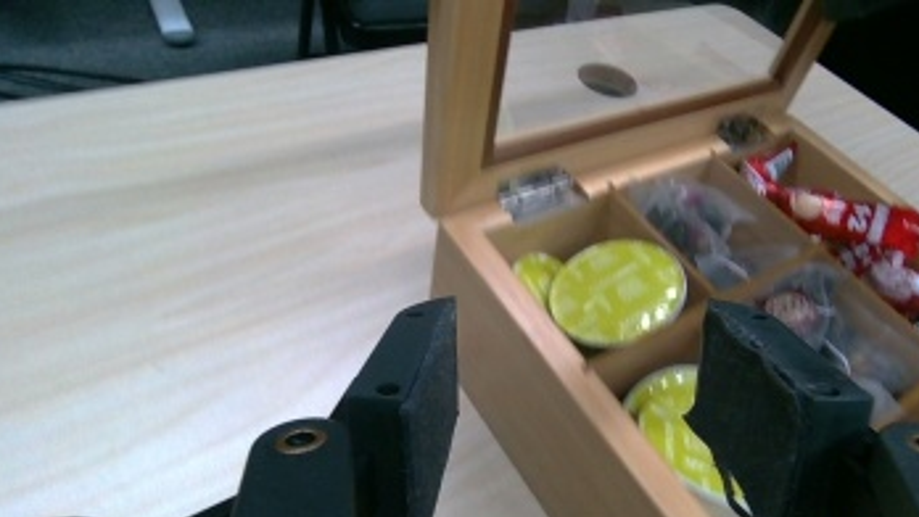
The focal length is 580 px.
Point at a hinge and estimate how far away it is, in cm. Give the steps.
Position in the image: (540, 191)
Endpoints: (535, 171), (546, 212)
Apparent size = sqrt((546 - 535)**2 + (212 - 171)**2) = 42 px
True size ~ 1.8 cm
Distance = focal length * true size / apparent size = 580 * 1.8 / 42 = 24.9 cm
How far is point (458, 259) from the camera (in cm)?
21.7
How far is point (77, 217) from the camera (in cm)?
27.4
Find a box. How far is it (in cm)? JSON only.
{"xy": [547, 386], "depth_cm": 19.3}
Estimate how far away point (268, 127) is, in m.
0.340
